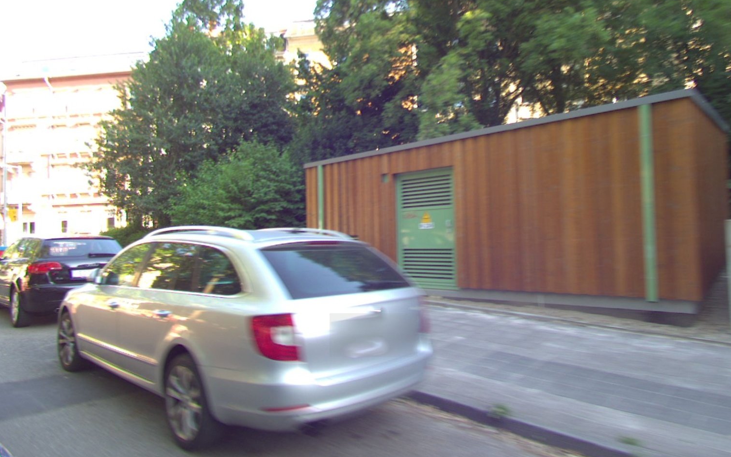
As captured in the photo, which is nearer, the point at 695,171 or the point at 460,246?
the point at 695,171

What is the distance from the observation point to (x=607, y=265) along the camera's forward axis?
6963 millimetres

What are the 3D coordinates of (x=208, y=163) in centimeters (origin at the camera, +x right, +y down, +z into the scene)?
(-609, -246, 1892)

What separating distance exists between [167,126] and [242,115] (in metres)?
3.74

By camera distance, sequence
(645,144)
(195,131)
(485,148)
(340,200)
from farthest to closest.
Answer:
(195,131) > (340,200) > (485,148) > (645,144)

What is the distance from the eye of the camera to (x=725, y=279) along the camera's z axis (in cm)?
713

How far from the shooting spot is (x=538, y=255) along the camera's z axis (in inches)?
301

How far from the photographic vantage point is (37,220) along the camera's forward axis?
141 ft

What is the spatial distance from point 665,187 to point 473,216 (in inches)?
118

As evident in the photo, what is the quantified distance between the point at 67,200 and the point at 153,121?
30.2m

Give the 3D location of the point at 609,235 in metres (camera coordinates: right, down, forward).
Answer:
(3.54, 0.10, 6.91)

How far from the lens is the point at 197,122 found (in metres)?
17.8

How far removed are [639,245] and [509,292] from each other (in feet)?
7.10

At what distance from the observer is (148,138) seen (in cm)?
1728

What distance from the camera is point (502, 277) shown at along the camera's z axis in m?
8.10

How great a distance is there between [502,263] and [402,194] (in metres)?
2.63

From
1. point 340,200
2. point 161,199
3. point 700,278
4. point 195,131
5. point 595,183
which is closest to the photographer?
point 700,278

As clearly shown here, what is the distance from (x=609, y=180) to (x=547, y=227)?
115cm

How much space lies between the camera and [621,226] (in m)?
6.80

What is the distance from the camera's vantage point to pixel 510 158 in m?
7.96

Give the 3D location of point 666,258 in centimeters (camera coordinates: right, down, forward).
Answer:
(405, 39, 641)

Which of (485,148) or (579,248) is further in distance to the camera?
(485,148)

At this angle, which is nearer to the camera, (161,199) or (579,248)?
(579,248)
